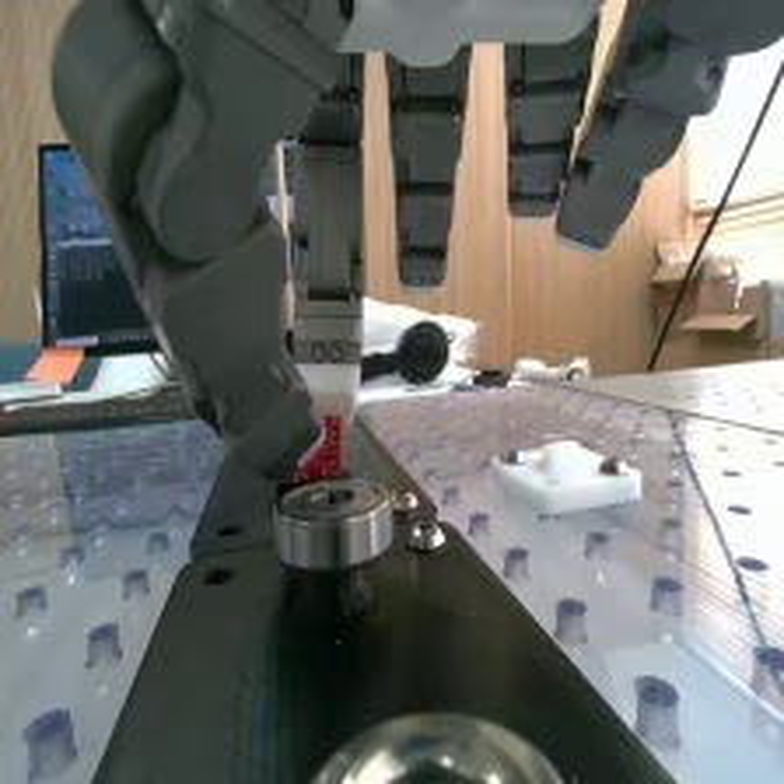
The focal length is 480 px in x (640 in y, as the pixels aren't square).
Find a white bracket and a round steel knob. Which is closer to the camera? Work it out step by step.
White bracket: pixel (568, 477), depth ~ 15.9 cm
Round steel knob: pixel (334, 523), depth ~ 8.7 cm
Depths: 8.7 < 15.9
Closer: round steel knob
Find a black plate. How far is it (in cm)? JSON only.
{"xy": [351, 673], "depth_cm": 7.6}
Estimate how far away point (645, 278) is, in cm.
310.5
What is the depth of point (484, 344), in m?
2.78
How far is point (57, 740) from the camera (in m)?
0.08
